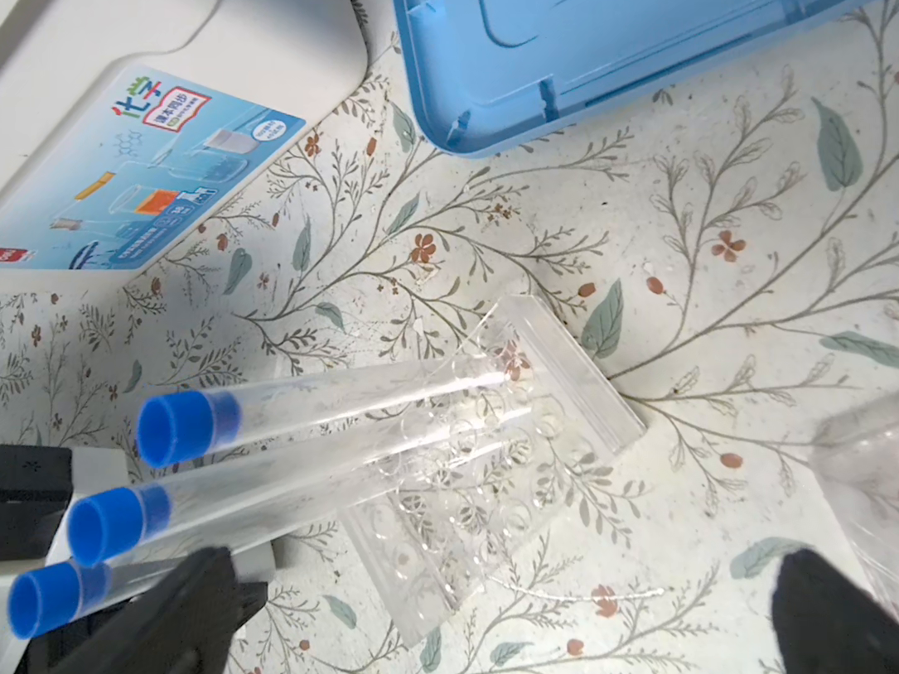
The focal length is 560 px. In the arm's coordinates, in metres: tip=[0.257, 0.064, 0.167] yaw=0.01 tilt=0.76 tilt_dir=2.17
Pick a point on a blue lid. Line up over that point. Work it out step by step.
Blue lid: pixel (190, 422)
Where the gripper would land: (676, 440)
Gap right in the picture ~ -0.080 m
Gap up in the picture ~ 0.021 m
Picture right, in the arm's axes = (cos(yaw), sin(yaw)) = (cos(0.01), sin(0.01)) = (1.000, 0.010)
Picture up, in the arm's axes = (-sin(yaw), cos(yaw)) = (-0.010, 1.000)
Move = gap right * picture right + gap up * picture up = -0.080 * (1.000, 0.010) + 0.021 * (-0.010, 1.000) = (-0.080, 0.020) m
Goal = tip + move = (0.257, 0.064) + (-0.080, 0.020) = (0.177, 0.084) m
Length of the move = sqrt((-0.080)**2 + 0.020**2) = 0.082 m
Lined up already (within 0.02 m)? 0.082 >= 0.02, so no
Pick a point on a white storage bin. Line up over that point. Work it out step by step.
White storage bin: pixel (51, 29)
Where the gripper would land: (676, 440)
Gap right in the picture ~ -0.187 m
Gap up in the picture ~ 0.146 m
Picture right, in the arm's axes = (cos(yaw), sin(yaw)) = (cos(0.01), sin(0.01)) = (1.000, 0.010)
Picture up, in the arm's axes = (-sin(yaw), cos(yaw)) = (-0.010, 1.000)
Move = gap right * picture right + gap up * picture up = -0.187 * (1.000, 0.010) + 0.146 * (-0.010, 1.000) = (-0.188, 0.144) m
Goal = tip + move = (0.257, 0.064) + (-0.188, 0.144) = (0.069, 0.208) m
Length of the move = sqrt((-0.188)**2 + 0.144**2) = 0.237 m
Lined up already (within 0.02 m)? 0.237 >= 0.02, so no
